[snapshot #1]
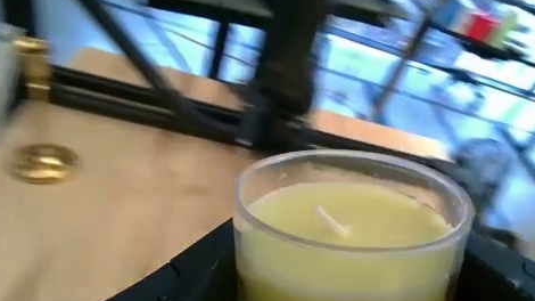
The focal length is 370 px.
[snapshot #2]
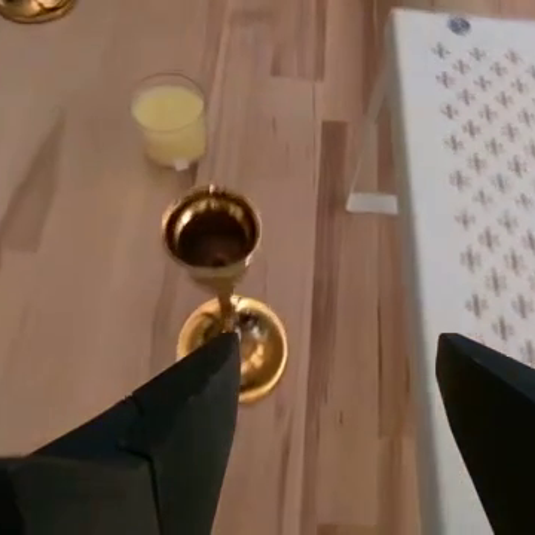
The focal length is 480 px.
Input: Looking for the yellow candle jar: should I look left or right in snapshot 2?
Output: left
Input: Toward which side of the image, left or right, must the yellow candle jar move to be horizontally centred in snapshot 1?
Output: left
